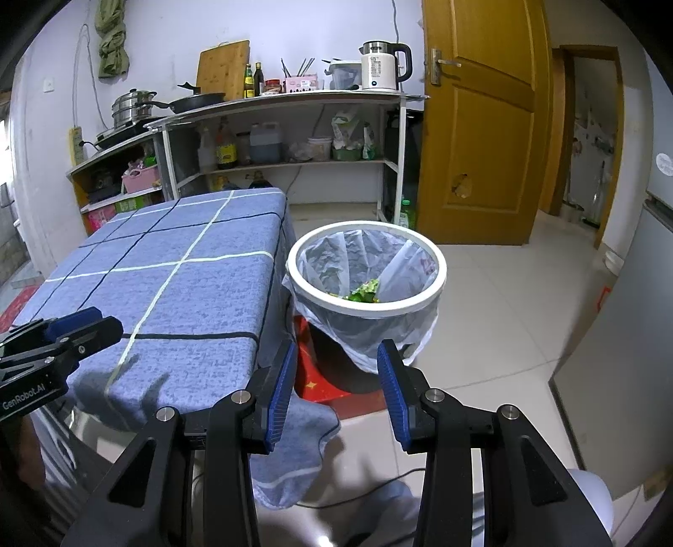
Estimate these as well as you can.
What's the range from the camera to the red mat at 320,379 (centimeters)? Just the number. 51.3
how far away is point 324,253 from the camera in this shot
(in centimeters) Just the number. 47.4
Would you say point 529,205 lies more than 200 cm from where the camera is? no
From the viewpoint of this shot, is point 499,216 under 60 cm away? no
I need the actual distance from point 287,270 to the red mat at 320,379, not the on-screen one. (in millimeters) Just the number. 265
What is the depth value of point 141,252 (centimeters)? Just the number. 37.7
